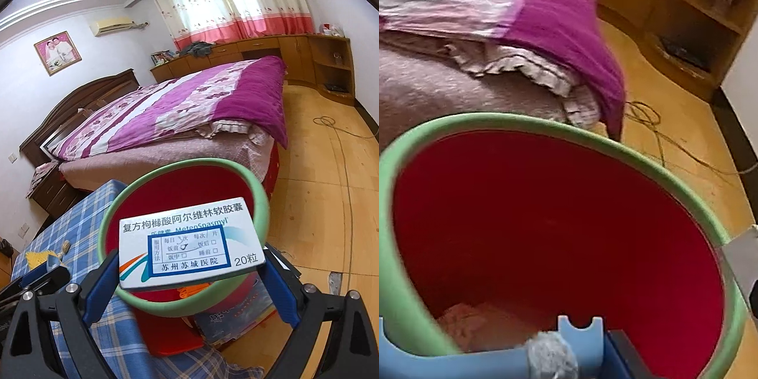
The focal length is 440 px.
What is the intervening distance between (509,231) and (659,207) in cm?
13.4

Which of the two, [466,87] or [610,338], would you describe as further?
[466,87]

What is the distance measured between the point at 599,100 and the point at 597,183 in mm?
301

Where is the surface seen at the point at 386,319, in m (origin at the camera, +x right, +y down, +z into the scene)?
(-0.080, 0.058, 0.179)

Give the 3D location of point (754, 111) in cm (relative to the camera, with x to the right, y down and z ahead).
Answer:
(85.8, -35.5, 186.4)

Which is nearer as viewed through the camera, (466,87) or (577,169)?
(577,169)

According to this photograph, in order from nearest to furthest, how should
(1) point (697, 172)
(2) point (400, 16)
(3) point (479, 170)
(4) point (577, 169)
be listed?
(3) point (479, 170)
(4) point (577, 169)
(2) point (400, 16)
(1) point (697, 172)

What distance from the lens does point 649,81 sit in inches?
87.44

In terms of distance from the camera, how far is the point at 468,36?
0.599 meters

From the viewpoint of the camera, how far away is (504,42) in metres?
0.598

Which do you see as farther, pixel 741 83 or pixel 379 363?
pixel 741 83

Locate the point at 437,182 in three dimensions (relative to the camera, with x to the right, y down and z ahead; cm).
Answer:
(-9.2, -0.5, 29.9)

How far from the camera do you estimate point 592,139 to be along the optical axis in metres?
0.356

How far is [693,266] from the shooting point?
32.1cm

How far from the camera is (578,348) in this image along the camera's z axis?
10.8 centimetres

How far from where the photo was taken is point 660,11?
247.7 cm

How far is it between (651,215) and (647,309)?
77 millimetres

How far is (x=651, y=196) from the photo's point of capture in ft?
1.157

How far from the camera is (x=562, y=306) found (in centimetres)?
44.4

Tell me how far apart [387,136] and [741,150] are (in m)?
1.660

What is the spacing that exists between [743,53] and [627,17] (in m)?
0.880

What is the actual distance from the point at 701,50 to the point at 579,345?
2.619 metres

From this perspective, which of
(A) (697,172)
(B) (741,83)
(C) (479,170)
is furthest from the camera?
(B) (741,83)
